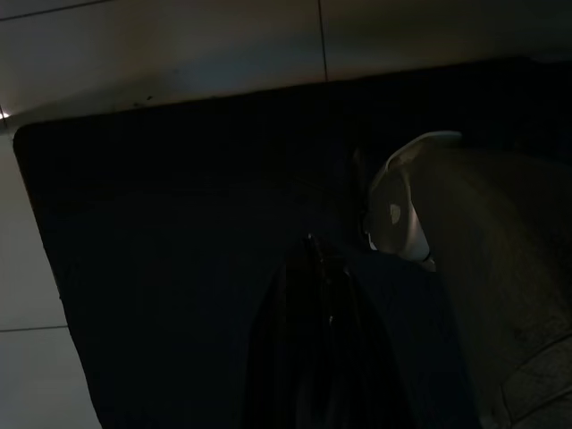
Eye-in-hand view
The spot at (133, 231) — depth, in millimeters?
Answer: 634 mm
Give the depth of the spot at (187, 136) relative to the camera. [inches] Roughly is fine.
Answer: 24 in
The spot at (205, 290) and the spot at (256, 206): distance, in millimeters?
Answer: 181 mm
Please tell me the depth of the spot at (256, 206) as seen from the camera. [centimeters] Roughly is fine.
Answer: 61 cm
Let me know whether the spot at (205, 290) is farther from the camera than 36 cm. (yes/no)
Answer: yes
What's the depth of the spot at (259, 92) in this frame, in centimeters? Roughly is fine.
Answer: 58 cm
